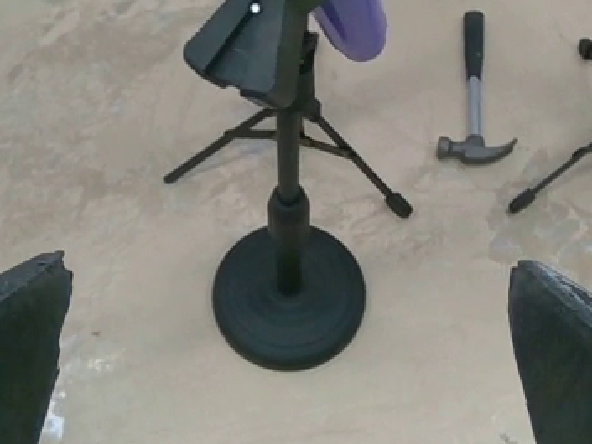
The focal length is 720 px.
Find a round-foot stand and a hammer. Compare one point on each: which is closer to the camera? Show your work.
Round-foot stand: pixel (289, 330), depth: about 49.6 cm
Hammer: pixel (472, 154), depth: about 58.3 cm
Depths: 49.6 < 58.3
Closer to the camera: round-foot stand
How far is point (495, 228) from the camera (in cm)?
56.3
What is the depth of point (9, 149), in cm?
58.1
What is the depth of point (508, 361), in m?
0.507
